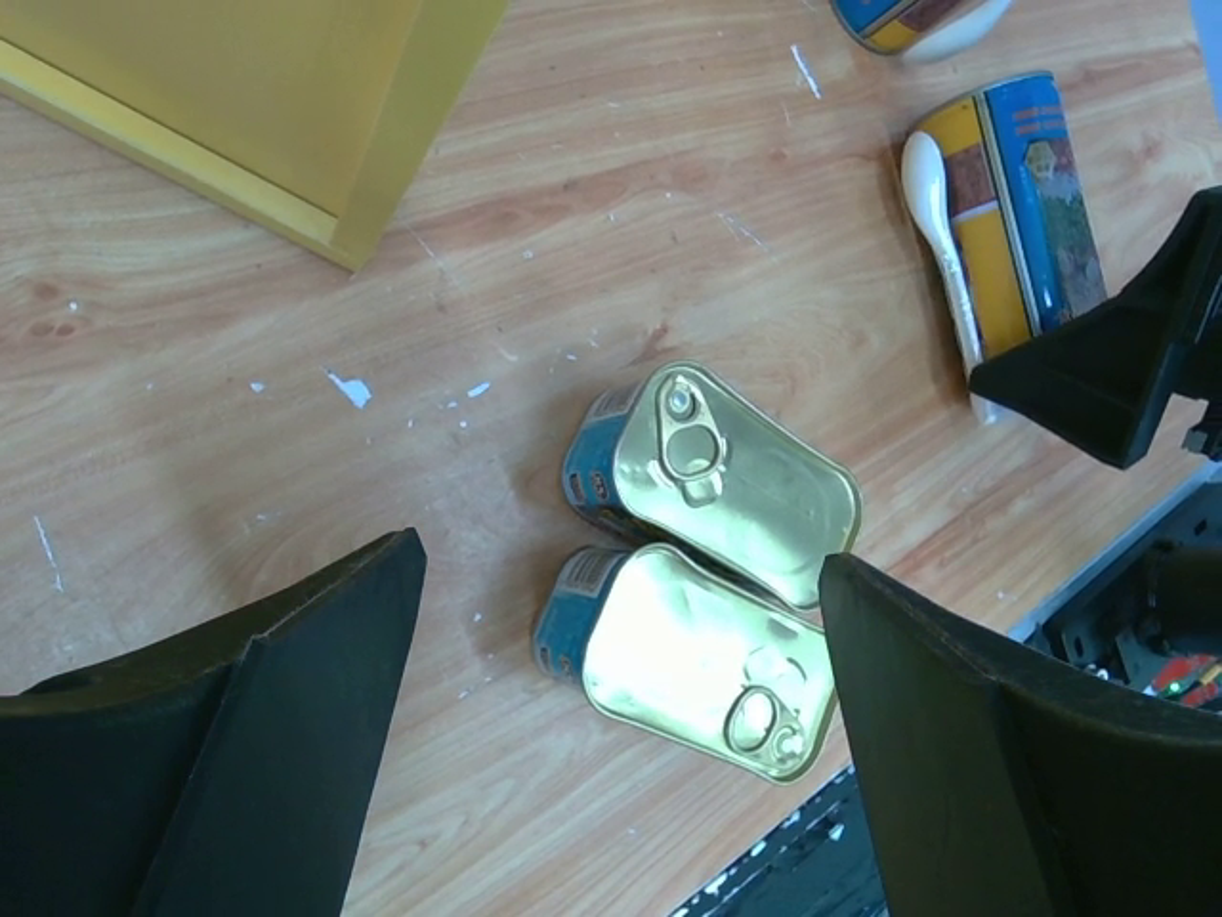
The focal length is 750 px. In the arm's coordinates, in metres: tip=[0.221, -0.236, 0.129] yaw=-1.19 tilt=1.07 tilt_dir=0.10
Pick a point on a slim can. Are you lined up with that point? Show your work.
Slim can: at (680, 654)
Spot straight below the gripper: (463, 557)
Error right in the picture ≈ 0.059 m
Error up in the picture ≈ -0.029 m
Picture right, in the arm's axes = (cos(yaw), sin(yaw)) = (cos(-1.19), sin(-1.19)) = (0.372, -0.928)
Picture up, in the arm's axes = (-sin(yaw), cos(yaw)) = (0.928, 0.372)
Move = error right · picture right + error up · picture up = 0.059 · (0.372, -0.928) + (-0.029) · (0.928, 0.372) = (-0.005, -0.066) m
Target = tip + move = (0.221, -0.236) + (-0.005, -0.066) = (0.216, -0.302) m
Distance to move = √((-0.005)² + (-0.066)²) = 0.066 m
Lined up (within 0.02 m)? 0.066 ≥ 0.02, so no
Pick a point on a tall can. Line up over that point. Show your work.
Tall can: at (1020, 224)
Spot straight below the gripper: (463, 557)
Error right in the picture ≈ 0.218 m
Error up in the picture ≈ 0.146 m
Picture right, in the arm's axes = (cos(yaw), sin(yaw)) = (cos(-1.19), sin(-1.19)) = (0.372, -0.928)
Picture up, in the arm's axes = (-sin(yaw), cos(yaw)) = (0.928, 0.372)
Move = error right · picture right + error up · picture up = 0.218 · (0.372, -0.928) + 0.146 · (0.928, 0.372) = (0.217, -0.148) m
Target = tip + move = (0.221, -0.236) + (0.217, -0.148) = (0.438, -0.384) m
Distance to move = √(0.217² + (-0.148)²) = 0.263 m
Lined up before the move (within 0.02 m)? 0.263 ≥ 0.02, so no
